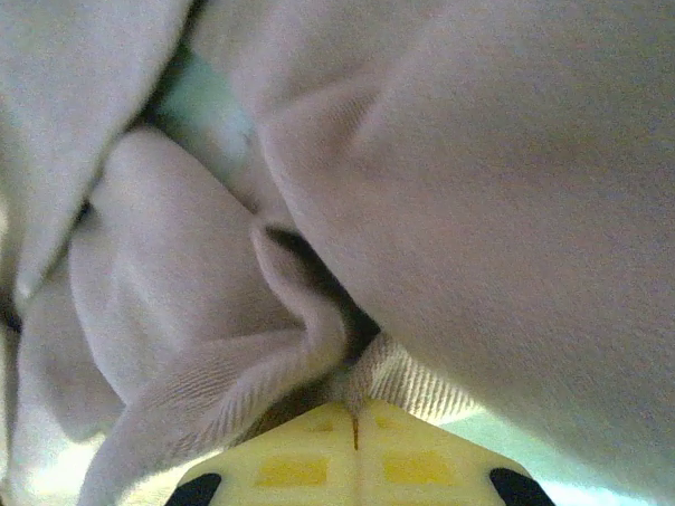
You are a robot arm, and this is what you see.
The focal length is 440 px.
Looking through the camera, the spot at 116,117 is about 18.1cm away.
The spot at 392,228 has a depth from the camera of 10.9cm.
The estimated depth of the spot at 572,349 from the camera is 8.9cm.
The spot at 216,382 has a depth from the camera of 10.8cm.
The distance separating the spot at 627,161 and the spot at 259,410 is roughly 10.1cm.
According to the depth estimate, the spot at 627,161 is 9.7cm from the camera.
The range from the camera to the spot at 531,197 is 10.4cm.
